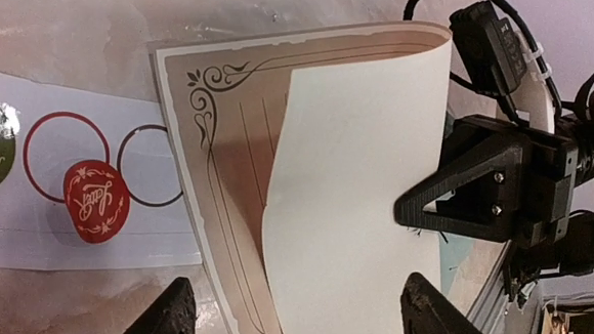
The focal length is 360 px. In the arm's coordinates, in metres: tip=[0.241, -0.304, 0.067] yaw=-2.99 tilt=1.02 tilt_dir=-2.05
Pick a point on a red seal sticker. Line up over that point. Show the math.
Red seal sticker: pixel (95, 191)
Going straight down, the gripper lands at: (195, 270)
Gap right in the picture ≈ -0.044 m
Gap up in the picture ≈ 0.030 m
Picture right, in the arm's axes = (cos(yaw), sin(yaw)) = (cos(-2.99), sin(-2.99)) = (-0.989, -0.151)
Picture up, in the arm's axes = (-sin(yaw), cos(yaw)) = (0.151, -0.989)
Move = gap right * picture right + gap up * picture up = -0.044 * (-0.989, -0.151) + 0.030 * (0.151, -0.989) = (0.048, -0.023) m
New position = tip + move = (0.241, -0.304) + (0.048, -0.023) = (0.289, -0.327) m
Distance to move = sqrt(0.048^2 + (-0.023)^2) = 0.053 m
Lined up to begin with (within 0.02 m)? 0.053 >= 0.02, so no
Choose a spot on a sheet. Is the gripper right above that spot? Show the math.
Sheet: pixel (18, 226)
Going straight down, the gripper lands at: (195, 270)
Gap right in the picture ≈ -0.072 m
Gap up in the picture ≈ 0.014 m
Picture right, in the arm's axes = (cos(yaw), sin(yaw)) = (cos(-2.99), sin(-2.99)) = (-0.989, -0.151)
Picture up, in the arm's axes = (-sin(yaw), cos(yaw)) = (0.151, -0.989)
Move = gap right * picture right + gap up * picture up = -0.072 * (-0.989, -0.151) + 0.014 * (0.151, -0.989) = (0.073, -0.003) m
New position = tip + move = (0.241, -0.304) + (0.073, -0.003) = (0.314, -0.307) m
Distance to move = sqrt(0.073^2 + (-0.003)^2) = 0.073 m
Lined up (within 0.02 m)? 0.073 >= 0.02, so no
